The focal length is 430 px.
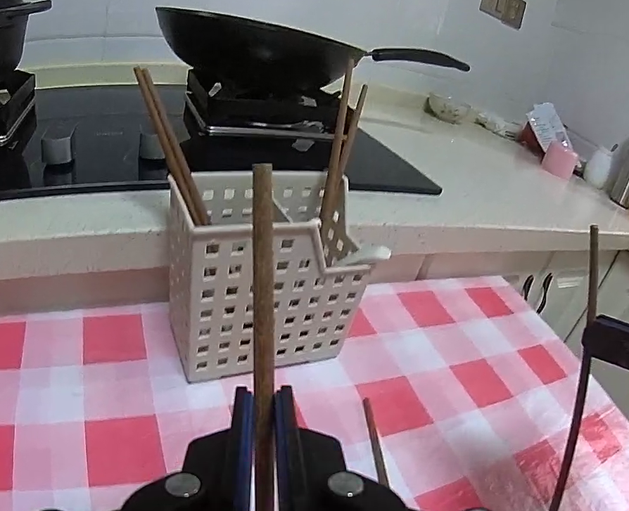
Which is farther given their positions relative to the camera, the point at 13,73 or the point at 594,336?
the point at 13,73

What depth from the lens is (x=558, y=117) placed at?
1027 mm

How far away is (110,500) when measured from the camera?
22.7 cm

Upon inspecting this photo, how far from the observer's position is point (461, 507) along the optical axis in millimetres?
280

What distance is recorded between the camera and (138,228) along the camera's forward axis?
0.33 m

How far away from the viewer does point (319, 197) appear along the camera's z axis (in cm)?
37.4

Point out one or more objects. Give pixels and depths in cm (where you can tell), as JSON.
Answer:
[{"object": "white basket", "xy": [299, 297], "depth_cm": 32.1}, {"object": "brown chopstick", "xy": [263, 367]}]

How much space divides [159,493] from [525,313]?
1.863 feet

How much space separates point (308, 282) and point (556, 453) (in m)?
0.29

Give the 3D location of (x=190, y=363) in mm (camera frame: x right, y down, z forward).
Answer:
(-94, 81, 313)

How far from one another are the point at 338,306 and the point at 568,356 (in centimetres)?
34.8

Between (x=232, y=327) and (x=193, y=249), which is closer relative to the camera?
(x=193, y=249)

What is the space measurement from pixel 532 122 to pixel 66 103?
1064mm

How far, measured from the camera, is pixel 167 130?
293 mm

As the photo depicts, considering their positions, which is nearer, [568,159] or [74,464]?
[74,464]

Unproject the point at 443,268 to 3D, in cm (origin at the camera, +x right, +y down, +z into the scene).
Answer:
(16.9, 1.5, 55.1)

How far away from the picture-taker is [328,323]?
0.36m

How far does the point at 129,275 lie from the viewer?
36.4 cm
